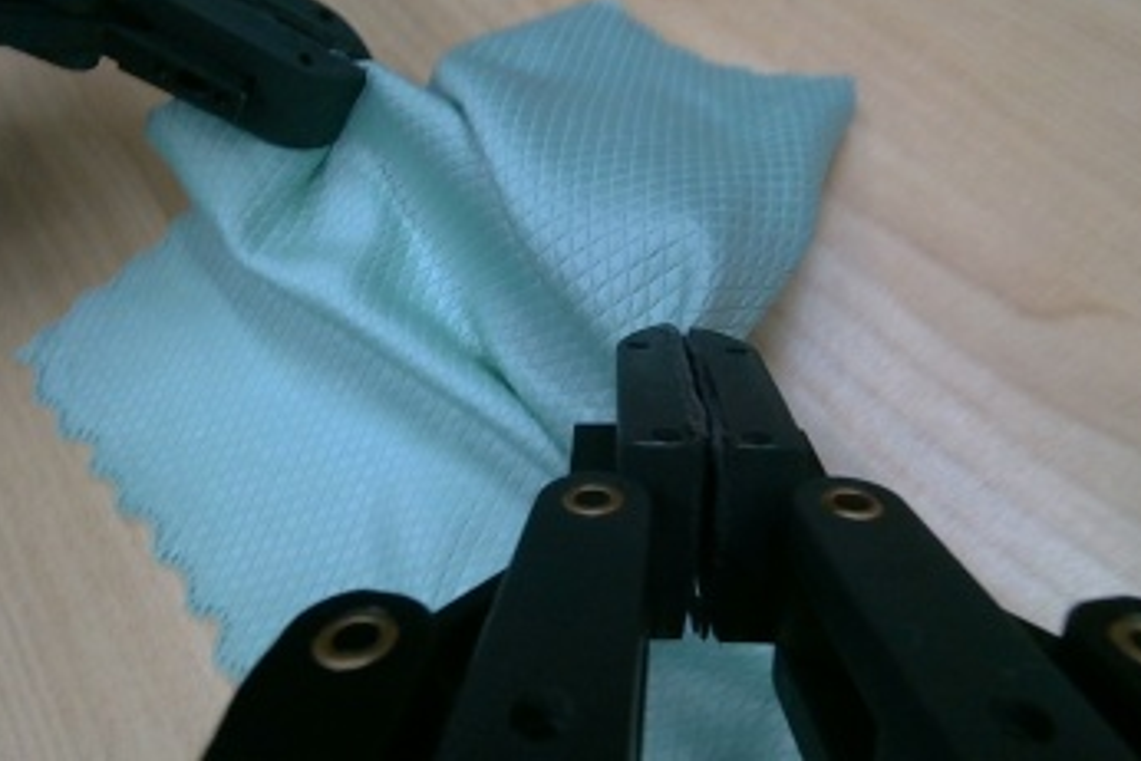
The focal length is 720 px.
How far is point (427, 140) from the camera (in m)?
0.13
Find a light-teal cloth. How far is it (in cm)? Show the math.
Pixel: (324, 380)
Opposite edges: (118, 483), (730, 70)
Size in pixels = sqrt((730 - 118)**2 + (483 - 70)**2) = 738 px
True size ~ 16.7 cm
Depth = focal length * true size / size in pixels = 720 * 16.7 / 738 = 16.3 cm
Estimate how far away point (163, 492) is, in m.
0.15
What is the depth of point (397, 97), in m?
0.13
